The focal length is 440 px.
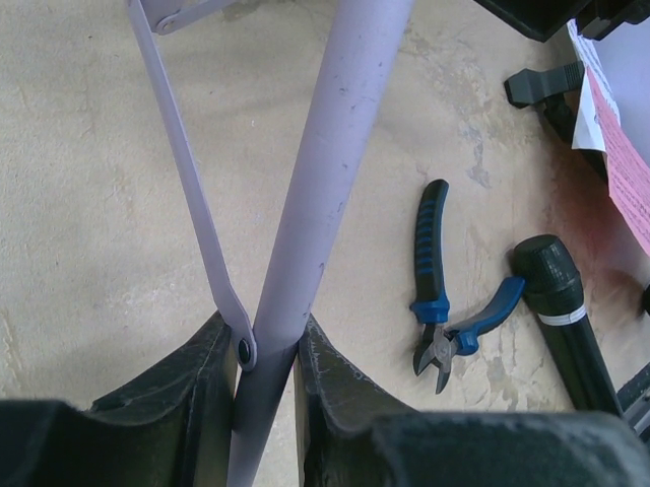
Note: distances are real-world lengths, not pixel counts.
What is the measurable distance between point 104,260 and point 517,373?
1.096 feet

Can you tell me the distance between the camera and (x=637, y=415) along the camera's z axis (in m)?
0.492

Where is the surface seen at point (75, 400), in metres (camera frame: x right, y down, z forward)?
(-0.107, 0.067, 0.178)

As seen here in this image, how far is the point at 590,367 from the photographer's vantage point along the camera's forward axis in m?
0.390

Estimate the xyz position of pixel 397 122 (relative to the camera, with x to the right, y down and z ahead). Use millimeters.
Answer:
(55, -93, 343)

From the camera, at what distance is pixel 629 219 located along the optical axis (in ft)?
1.358

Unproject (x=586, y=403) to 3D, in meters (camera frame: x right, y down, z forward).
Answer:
(0.231, 0.142, 0.405)

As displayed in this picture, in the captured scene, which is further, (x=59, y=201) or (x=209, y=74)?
(x=209, y=74)

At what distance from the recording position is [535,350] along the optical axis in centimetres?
39.9

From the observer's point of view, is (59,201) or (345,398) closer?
(345,398)

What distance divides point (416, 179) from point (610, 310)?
31.7cm

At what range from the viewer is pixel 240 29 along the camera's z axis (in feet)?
0.876

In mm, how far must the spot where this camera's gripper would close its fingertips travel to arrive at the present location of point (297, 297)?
42

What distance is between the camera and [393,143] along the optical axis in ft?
1.099

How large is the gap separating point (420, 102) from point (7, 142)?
29.5cm

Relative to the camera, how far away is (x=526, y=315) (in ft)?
1.316

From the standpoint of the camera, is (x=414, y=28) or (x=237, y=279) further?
(x=414, y=28)

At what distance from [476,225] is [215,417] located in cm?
32.7

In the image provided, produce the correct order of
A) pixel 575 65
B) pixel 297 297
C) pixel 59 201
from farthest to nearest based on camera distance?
pixel 575 65 > pixel 59 201 > pixel 297 297

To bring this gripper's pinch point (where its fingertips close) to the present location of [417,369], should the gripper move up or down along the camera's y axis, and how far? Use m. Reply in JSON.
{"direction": "down", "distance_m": 0.057}

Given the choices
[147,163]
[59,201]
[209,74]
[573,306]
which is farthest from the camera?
[573,306]

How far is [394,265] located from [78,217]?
7.98 inches

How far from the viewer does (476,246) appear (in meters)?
0.376

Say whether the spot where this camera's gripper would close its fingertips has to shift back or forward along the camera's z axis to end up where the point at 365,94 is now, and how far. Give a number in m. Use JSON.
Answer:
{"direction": "back", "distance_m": 0.059}

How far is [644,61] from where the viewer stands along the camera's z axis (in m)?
0.634

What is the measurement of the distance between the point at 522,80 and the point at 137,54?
0.379 meters

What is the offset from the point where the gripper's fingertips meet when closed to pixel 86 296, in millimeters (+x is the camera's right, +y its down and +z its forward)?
(-87, -1, 41)
